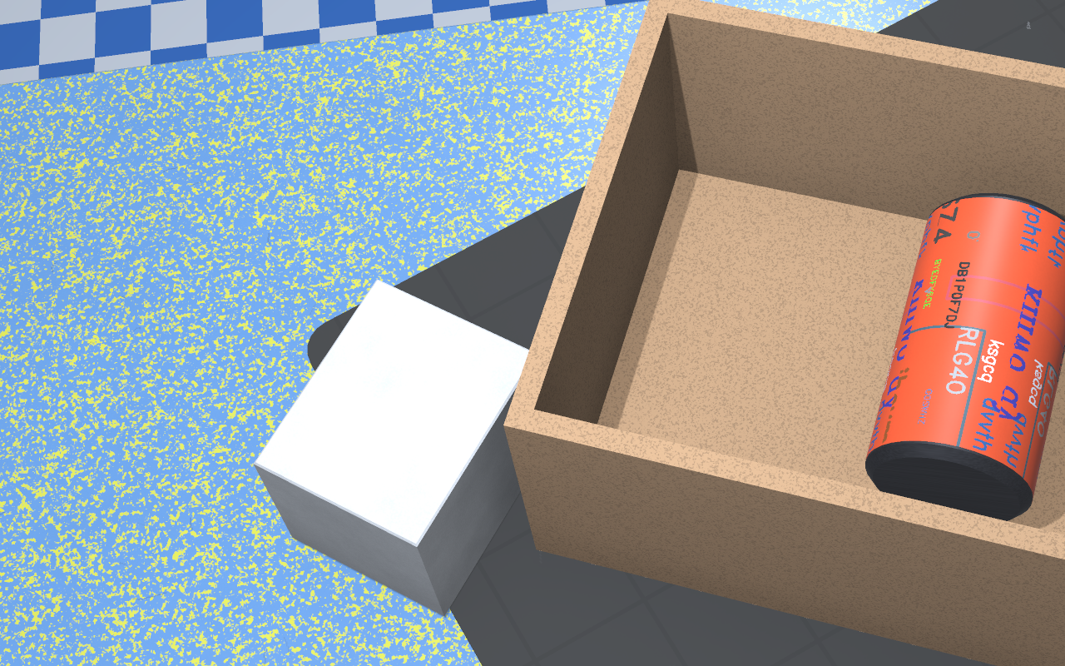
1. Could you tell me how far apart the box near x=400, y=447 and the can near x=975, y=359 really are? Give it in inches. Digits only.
8.9
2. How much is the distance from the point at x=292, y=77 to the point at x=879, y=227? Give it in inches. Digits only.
11.3
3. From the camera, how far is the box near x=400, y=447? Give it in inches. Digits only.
31.7
